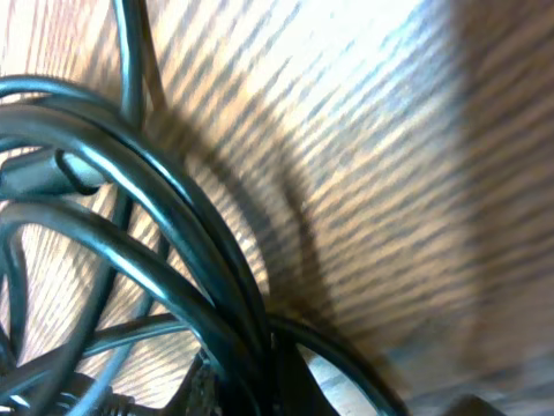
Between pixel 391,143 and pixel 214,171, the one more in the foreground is pixel 391,143.
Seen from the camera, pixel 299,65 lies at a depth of 2.5 inches.
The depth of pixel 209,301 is 2.9 inches.
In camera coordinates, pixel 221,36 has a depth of 2.7 inches.
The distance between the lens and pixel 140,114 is 3.3 inches.
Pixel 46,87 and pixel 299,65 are 2.6 inches apart.
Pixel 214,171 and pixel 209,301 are 1.1 inches apart.
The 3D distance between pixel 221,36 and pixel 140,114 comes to 1.1 inches.
